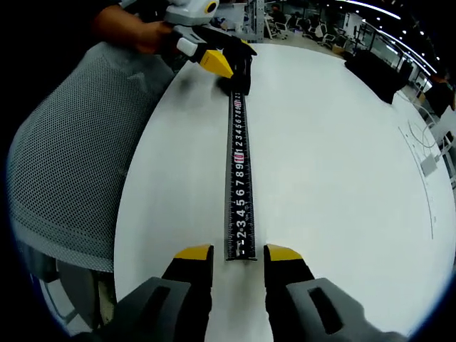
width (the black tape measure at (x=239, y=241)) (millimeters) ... 25
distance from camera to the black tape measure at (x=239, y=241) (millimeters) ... 122
